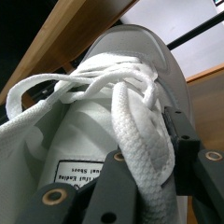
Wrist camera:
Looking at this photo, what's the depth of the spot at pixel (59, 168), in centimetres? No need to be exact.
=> ~10 centimetres
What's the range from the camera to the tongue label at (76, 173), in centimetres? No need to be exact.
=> ~10 centimetres
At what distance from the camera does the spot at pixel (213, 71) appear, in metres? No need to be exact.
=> ~0.33 metres
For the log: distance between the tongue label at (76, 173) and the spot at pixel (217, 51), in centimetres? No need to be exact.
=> ~181 centimetres
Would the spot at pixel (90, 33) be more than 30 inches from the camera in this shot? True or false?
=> False
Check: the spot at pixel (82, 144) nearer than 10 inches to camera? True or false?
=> True
